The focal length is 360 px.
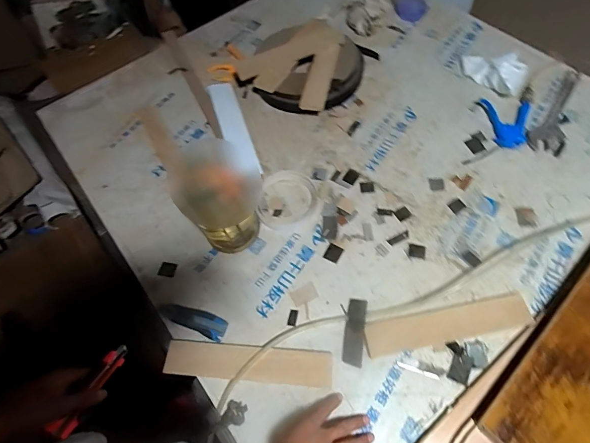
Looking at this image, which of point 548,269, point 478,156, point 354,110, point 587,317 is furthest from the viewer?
point 354,110

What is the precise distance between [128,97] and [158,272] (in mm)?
576

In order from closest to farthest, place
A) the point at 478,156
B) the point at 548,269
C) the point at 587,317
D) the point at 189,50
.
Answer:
1. the point at 587,317
2. the point at 548,269
3. the point at 478,156
4. the point at 189,50

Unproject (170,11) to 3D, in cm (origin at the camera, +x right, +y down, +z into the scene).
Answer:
(-80.0, -136.0, 234.9)

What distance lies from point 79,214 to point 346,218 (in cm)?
134.9

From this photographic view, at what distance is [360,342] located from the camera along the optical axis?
64.4cm

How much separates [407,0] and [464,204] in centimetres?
70.7

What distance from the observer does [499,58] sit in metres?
0.941

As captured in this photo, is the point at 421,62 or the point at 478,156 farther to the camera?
the point at 421,62

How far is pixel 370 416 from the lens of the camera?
0.598 m

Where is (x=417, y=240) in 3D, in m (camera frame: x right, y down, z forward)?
(0.256, 0.040, 0.737)

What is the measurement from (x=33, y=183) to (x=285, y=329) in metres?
1.510

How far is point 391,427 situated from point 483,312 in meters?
0.262

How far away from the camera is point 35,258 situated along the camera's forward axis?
160.9 centimetres

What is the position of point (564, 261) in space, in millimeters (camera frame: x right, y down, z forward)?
(529, 78, 682)

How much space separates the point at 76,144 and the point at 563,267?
115.3 cm

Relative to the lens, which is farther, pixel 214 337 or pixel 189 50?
pixel 189 50

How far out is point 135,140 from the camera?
0.957 meters

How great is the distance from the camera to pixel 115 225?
81.5cm

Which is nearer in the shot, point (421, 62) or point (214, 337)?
point (214, 337)

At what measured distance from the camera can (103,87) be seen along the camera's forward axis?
41.82 inches

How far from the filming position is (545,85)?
892 millimetres

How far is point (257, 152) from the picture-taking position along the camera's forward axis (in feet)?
2.879
